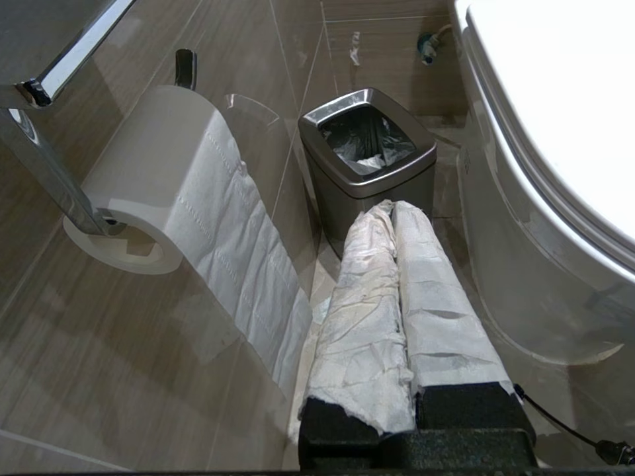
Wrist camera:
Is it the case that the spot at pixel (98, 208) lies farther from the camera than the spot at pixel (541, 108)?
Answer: no
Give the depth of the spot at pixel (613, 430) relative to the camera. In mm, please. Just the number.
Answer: 630
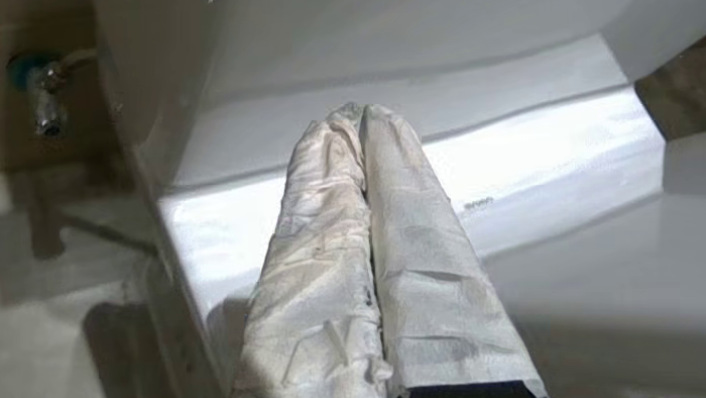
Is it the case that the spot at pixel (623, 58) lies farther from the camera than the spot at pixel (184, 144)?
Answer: yes
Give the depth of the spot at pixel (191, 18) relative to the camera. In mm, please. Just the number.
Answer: 247
